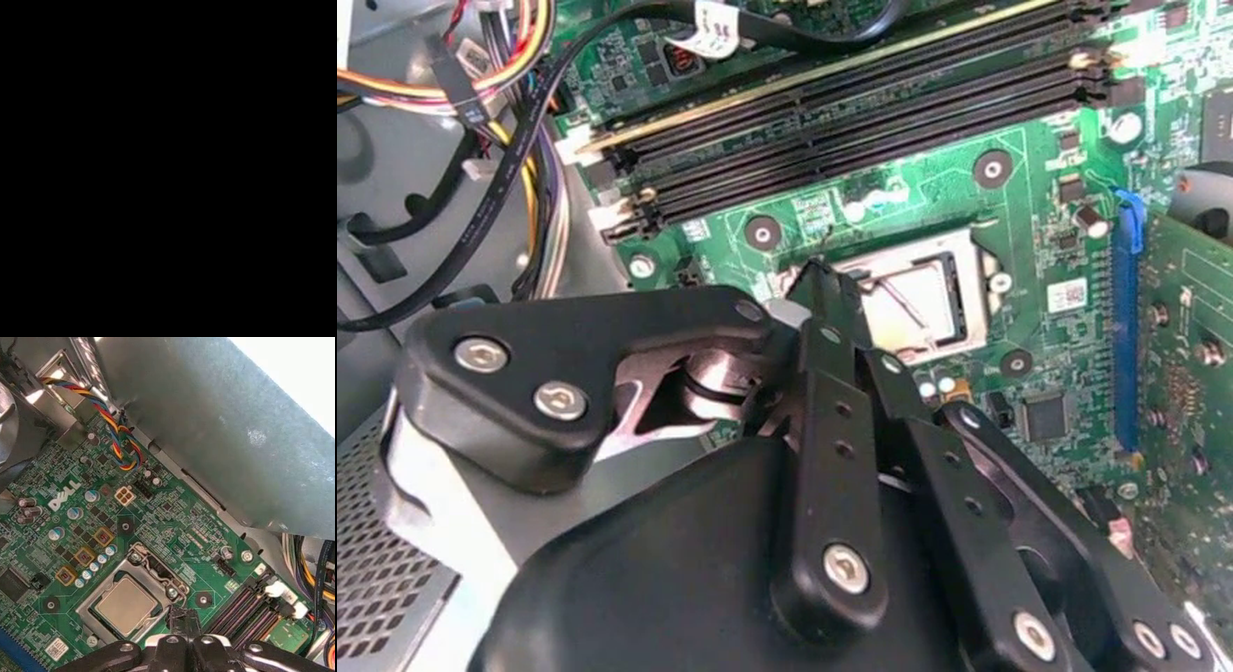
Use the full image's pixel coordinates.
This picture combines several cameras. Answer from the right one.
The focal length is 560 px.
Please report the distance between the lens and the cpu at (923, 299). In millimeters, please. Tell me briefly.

The distance from the camera to the cpu at (923, 299) is 190 mm.

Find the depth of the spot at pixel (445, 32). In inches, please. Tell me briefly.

The spot at pixel (445, 32) sits 6.5 in from the camera.

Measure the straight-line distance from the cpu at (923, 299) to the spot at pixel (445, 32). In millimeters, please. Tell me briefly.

The estimated distance from the spot at pixel (445, 32) to the cpu at (923, 299) is 172 mm.

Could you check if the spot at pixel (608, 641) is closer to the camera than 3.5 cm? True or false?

False

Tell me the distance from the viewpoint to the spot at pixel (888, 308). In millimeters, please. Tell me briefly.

The camera is separated from the spot at pixel (888, 308) by 192 mm.

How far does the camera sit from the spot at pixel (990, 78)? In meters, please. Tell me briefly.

In this image, the depth of the spot at pixel (990, 78) is roughly 0.155 m.

